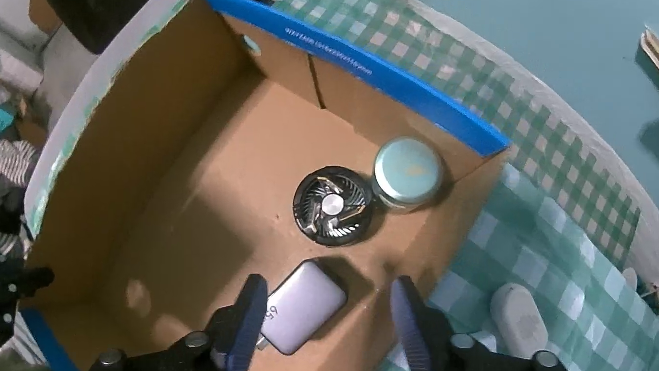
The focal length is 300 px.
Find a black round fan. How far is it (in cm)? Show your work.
Pixel: (334, 201)
Opposite edges: (329, 246), (335, 166)
Size in pixels = sqrt((335 - 329)**2 + (246 - 166)**2) = 80 px
Actual size ~ 5.8 cm
Depth = focal length * actual size / size in pixels = 300 * 5.8 / 80 = 21.8 cm
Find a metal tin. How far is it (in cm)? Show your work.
Pixel: (407, 167)
Opposite edges: (374, 164), (439, 185)
Size in pixels = sqrt((439 - 374)**2 + (185 - 164)**2) = 68 px
Actual size ~ 4.2 cm
Depth = focal length * actual size / size in pixels = 300 * 4.2 / 68 = 18.5 cm
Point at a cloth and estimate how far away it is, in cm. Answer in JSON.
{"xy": [379, 22], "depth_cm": 63.4}
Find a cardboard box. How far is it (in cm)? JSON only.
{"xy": [174, 189], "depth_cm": 25.5}
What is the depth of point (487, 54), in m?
0.574
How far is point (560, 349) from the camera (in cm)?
20.5
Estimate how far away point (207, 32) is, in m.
0.194
